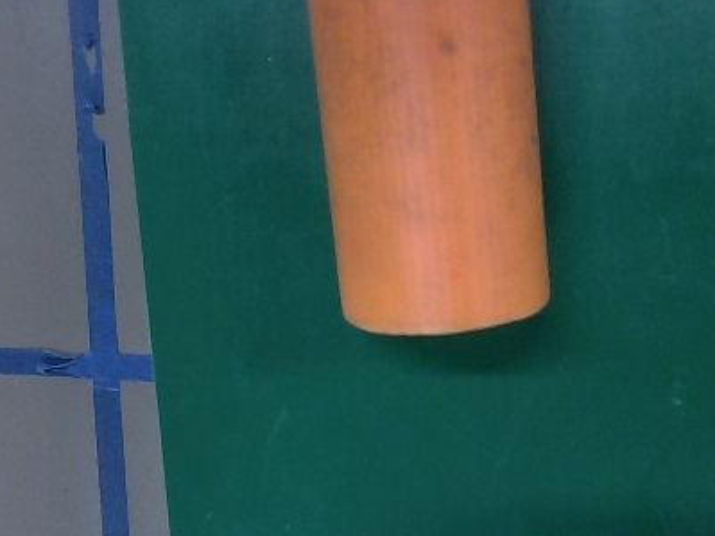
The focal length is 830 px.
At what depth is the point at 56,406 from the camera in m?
0.295

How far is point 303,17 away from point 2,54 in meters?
0.133

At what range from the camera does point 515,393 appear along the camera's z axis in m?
0.205

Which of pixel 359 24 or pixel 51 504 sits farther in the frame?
pixel 51 504

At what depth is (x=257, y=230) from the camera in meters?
0.203

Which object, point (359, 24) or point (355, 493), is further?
point (355, 493)

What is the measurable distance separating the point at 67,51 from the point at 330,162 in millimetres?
147

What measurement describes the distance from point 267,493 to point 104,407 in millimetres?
102

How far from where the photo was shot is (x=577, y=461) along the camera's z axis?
206 mm

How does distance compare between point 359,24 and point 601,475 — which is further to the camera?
point 601,475

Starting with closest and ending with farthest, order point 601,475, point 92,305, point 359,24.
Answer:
point 359,24 → point 601,475 → point 92,305

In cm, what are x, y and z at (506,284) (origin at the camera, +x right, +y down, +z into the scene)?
(2.8, 0.3, 15.9)

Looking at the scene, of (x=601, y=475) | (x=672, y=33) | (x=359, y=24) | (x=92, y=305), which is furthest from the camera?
(x=92, y=305)

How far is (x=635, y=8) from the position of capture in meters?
0.186

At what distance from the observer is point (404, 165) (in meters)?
0.153

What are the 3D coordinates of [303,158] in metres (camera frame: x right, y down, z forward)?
(-0.013, -0.026, 0.199)

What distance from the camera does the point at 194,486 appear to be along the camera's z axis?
21.7 centimetres

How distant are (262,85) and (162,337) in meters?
0.068

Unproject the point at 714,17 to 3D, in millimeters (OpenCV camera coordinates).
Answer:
(79, -55, 184)

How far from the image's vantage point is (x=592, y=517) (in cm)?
20.9

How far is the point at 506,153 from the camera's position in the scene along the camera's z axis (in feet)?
0.510

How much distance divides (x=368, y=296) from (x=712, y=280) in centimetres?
8.6

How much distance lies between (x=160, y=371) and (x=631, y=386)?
0.117 metres
